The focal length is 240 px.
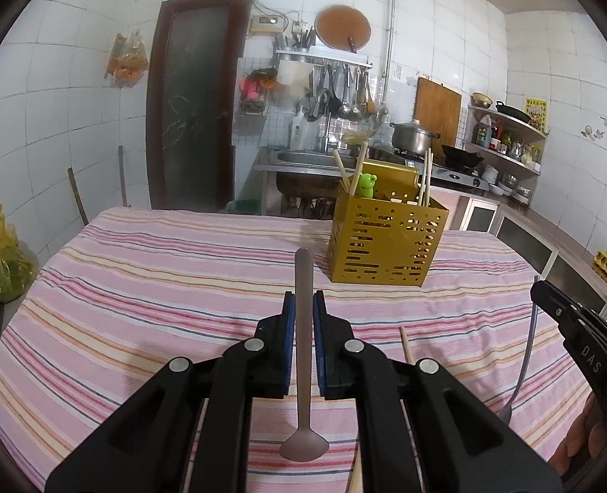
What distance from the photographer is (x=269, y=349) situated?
0.244 feet

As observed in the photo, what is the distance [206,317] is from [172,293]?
0.202ft

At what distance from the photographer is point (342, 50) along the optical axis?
3.746 ft

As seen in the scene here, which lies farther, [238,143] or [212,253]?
[238,143]

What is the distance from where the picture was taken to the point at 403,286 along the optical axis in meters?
0.35

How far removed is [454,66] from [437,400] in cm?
217.5

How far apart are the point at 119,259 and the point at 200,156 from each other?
1.36 m

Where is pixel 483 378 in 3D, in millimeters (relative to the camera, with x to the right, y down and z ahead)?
(209, 156, 192)

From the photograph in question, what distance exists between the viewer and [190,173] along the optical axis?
1484 millimetres

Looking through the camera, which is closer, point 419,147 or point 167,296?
point 167,296

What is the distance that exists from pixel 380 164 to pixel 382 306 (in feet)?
0.67

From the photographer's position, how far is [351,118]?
52.56 inches

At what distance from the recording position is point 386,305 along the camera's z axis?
0.989 ft

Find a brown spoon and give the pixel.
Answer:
(303, 323)

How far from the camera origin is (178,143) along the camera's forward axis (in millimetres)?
1364

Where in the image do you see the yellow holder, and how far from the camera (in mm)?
(386, 241), 311 mm

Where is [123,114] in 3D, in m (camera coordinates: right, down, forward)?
(-1.259, -0.905, 1.145)

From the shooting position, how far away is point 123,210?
16.97 inches

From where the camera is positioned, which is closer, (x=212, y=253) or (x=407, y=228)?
(x=407, y=228)
